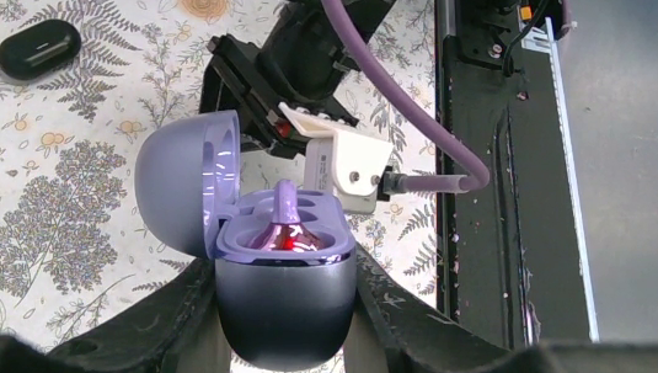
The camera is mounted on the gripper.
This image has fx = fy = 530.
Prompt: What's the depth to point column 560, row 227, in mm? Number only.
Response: 491

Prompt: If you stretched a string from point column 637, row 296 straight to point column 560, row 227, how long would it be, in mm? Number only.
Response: 89

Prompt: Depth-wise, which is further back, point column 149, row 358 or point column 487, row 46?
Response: point column 487, row 46

